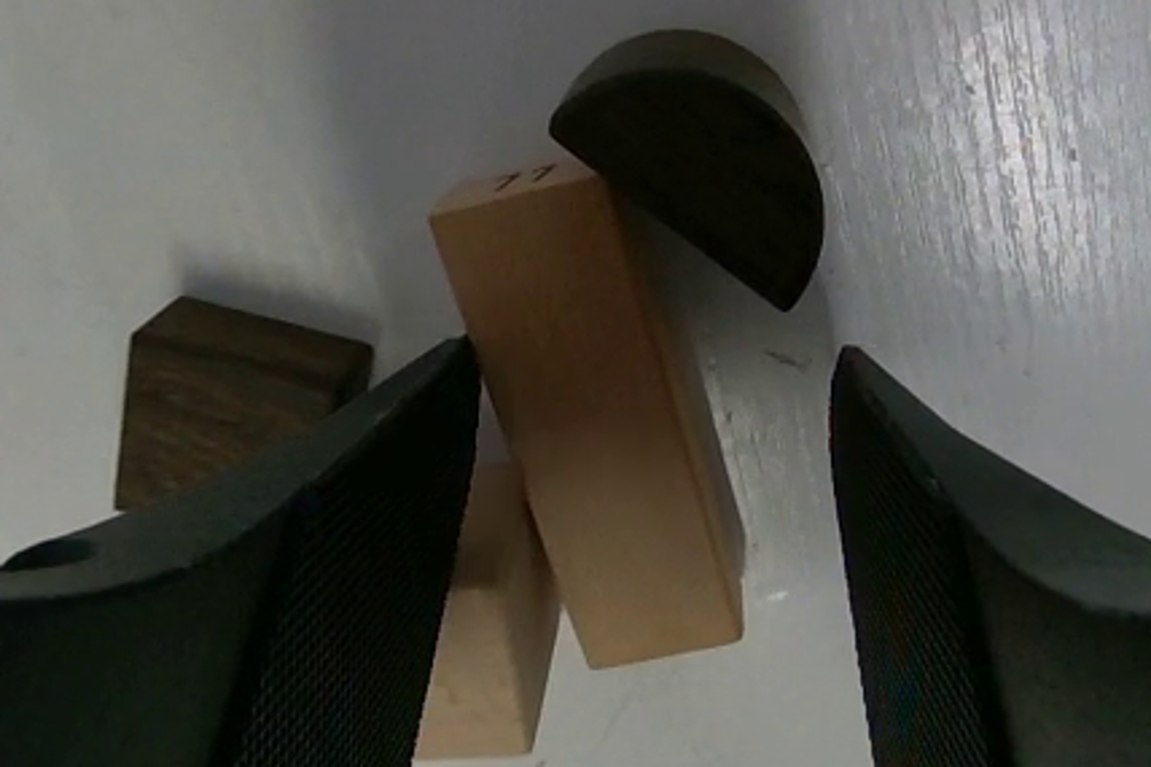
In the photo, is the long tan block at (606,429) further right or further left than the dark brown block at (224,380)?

right

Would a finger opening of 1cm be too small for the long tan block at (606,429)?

yes

